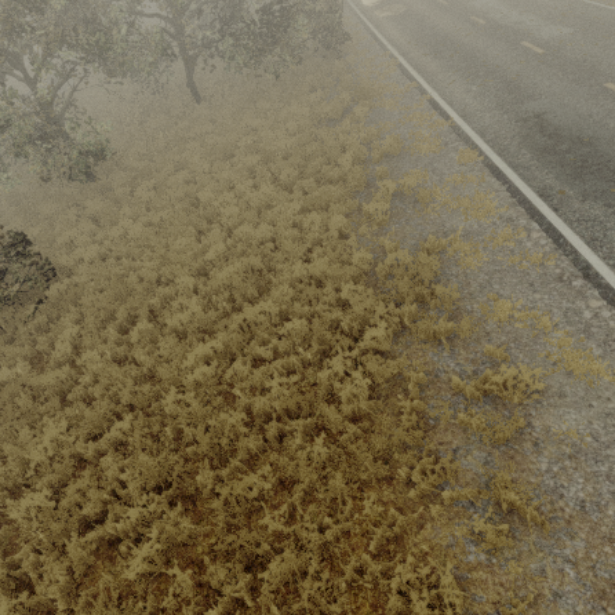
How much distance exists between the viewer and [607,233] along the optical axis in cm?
835

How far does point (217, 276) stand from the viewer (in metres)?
9.85

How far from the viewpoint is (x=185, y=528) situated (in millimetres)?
6078

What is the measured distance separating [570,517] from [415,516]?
1.71 metres

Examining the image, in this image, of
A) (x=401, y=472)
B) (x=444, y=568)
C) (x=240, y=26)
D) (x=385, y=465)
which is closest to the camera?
(x=444, y=568)

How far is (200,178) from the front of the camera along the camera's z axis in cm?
1395

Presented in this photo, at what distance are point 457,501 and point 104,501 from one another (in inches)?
202

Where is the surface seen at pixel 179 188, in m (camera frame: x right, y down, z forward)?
(-3.97, -3.69, 13.40)

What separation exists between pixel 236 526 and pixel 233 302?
16.2 ft

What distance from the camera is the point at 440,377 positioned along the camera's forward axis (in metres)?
7.06

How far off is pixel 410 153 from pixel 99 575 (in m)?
12.0

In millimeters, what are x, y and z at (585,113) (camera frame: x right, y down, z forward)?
(6796, -4781, 11532)

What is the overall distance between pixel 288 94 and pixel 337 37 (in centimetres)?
476

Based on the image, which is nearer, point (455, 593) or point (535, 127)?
point (455, 593)

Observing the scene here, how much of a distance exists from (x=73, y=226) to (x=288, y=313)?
866 centimetres

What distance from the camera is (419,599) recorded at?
491cm

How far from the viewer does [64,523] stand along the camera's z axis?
6086mm

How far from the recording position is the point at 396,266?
29.1 ft

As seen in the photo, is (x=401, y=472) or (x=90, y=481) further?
(x=90, y=481)

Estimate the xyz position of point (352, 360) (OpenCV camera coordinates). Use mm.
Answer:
(765, 938, 7887)

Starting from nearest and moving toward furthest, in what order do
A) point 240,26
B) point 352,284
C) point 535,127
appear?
1. point 352,284
2. point 535,127
3. point 240,26

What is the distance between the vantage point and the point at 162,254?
439 inches

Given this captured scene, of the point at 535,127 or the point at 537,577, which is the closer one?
the point at 537,577
